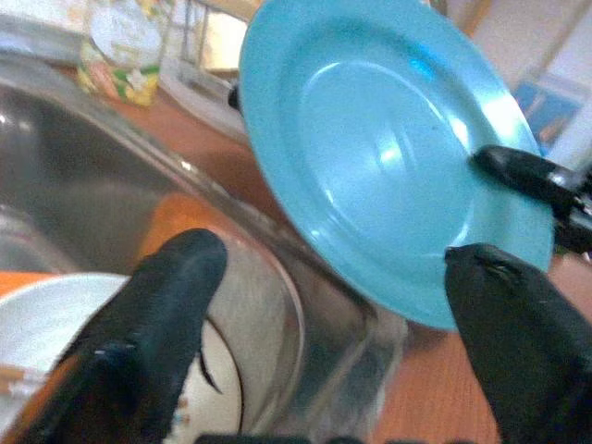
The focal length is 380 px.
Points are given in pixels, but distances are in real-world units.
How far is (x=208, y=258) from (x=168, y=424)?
3.6 cm

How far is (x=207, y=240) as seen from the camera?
9.5cm

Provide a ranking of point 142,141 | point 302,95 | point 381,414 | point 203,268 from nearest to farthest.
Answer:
point 203,268
point 381,414
point 302,95
point 142,141

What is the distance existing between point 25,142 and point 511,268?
1.271 feet

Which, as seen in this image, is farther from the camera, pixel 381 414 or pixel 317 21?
pixel 317 21

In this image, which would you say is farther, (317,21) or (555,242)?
(555,242)

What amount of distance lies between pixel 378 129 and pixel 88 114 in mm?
251

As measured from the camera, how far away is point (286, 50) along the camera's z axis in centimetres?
21.1

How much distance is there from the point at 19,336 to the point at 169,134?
0.731ft

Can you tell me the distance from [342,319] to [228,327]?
0.101 m

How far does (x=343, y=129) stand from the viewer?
23.3 cm

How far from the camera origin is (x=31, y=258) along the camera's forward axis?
13.33 inches

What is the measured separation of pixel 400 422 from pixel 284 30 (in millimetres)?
217

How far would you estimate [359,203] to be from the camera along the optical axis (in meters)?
0.220

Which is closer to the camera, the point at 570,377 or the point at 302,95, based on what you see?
the point at 570,377

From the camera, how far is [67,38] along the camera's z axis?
412 millimetres

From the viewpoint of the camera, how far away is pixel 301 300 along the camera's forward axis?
224mm

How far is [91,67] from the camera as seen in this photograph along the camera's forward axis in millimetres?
362

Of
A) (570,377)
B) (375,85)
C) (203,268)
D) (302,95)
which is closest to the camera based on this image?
(570,377)

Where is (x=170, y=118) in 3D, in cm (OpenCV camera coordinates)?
(-14.3, -11.7, 41.0)

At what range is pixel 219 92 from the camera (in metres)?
0.467

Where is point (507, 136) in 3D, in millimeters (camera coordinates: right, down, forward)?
(162, -69, 288)

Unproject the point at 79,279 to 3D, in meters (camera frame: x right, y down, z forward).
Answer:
(-0.150, 0.037, 0.251)
